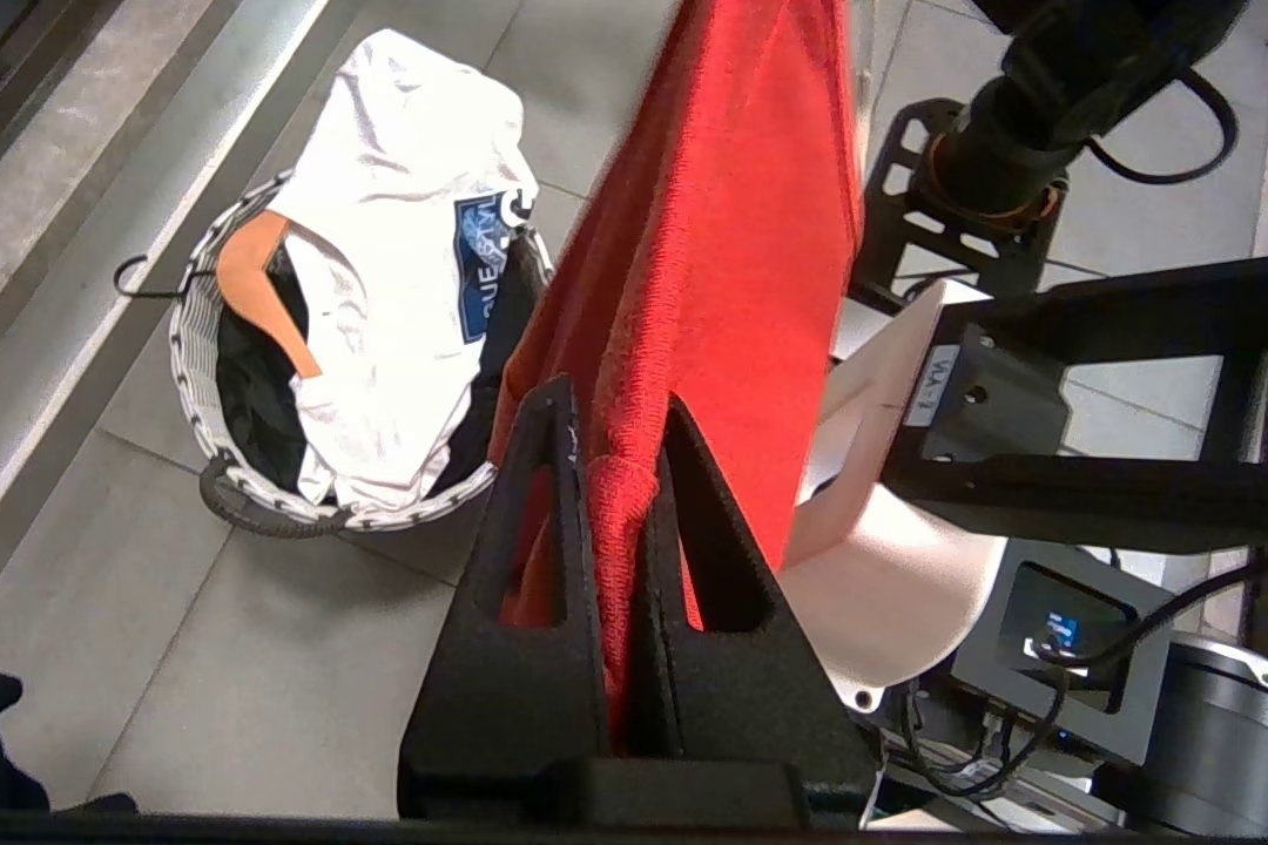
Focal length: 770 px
the garment at column 404, row 197 span across: 20.4 centimetres
the garment at column 404, row 197 tip-to-tip length: 42.9 centimetres
the garment at column 404, row 197 depth value: 71.1 centimetres
